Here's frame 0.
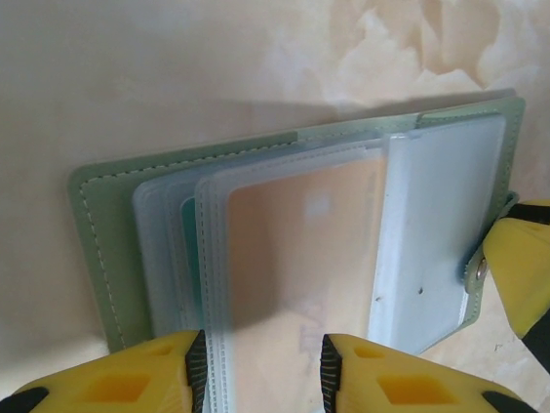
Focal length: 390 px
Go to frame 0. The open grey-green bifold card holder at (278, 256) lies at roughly 10 centimeters from the camera.
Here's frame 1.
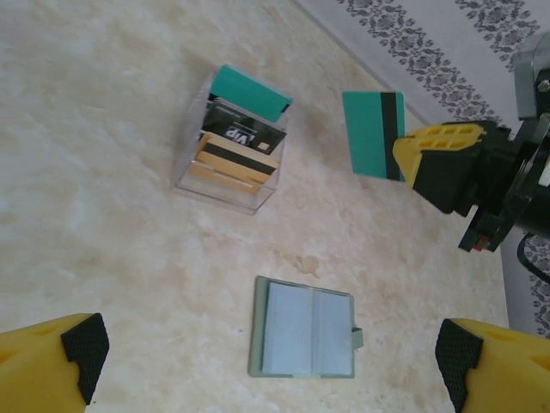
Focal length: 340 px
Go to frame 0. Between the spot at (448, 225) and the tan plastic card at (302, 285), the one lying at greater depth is the spot at (448, 225).
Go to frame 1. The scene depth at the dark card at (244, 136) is 37 centimeters.
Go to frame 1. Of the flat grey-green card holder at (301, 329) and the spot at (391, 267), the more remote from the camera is the spot at (391, 267).
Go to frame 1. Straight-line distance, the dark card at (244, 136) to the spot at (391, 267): 33 centimeters.
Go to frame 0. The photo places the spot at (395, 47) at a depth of 12 centimeters.
